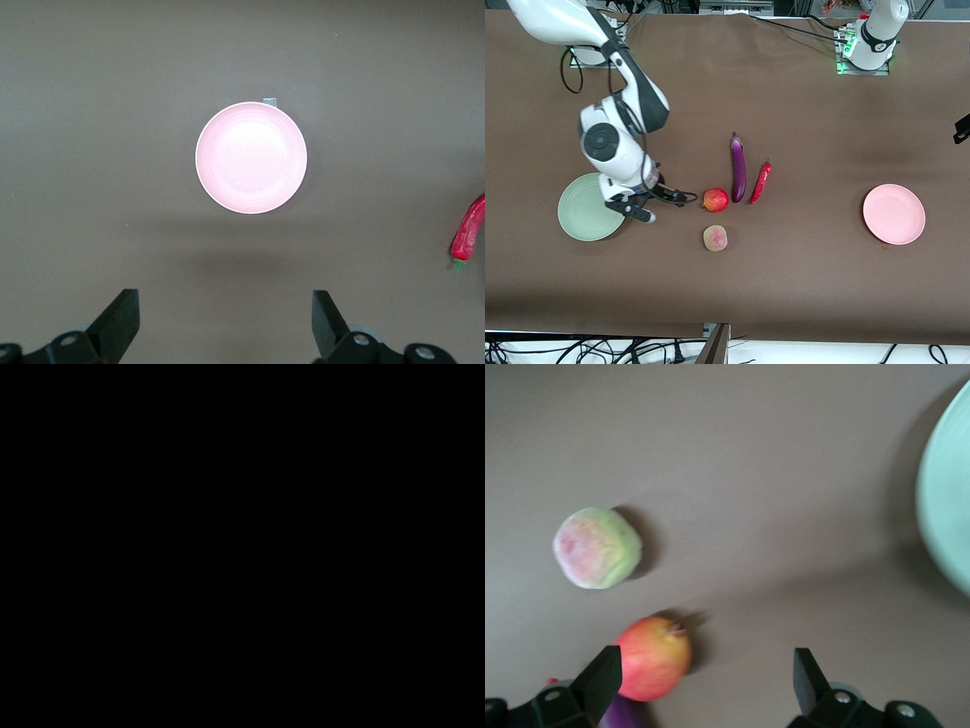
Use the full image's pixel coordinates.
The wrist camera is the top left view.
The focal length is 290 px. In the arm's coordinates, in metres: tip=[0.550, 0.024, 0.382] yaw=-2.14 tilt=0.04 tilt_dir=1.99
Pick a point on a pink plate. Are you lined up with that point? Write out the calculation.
Pink plate: pixel (250, 159)
Where the gripper would land: (243, 194)
Gap right in the picture ≈ 0.014 m
Gap up in the picture ≈ 0.066 m
Picture right, in the arm's axes = (cos(yaw), sin(yaw)) = (cos(-2.14), sin(-2.14)) = (-0.539, -0.842)
Picture up, in the arm's axes = (-sin(yaw), cos(yaw)) = (0.842, -0.539)
Move = gap right · picture right + gap up · picture up = 0.014 · (-0.539, -0.842) + 0.066 · (0.842, -0.539) = (0.048, -0.047) m
Target = tip + move = (0.550, 0.024) + (0.048, -0.047) = (0.598, -0.023) m
Length of the move = √(0.048² + (-0.047)²) = 0.067 m
Lined up (within 0.02 m)? 0.067 ≥ 0.02, so no
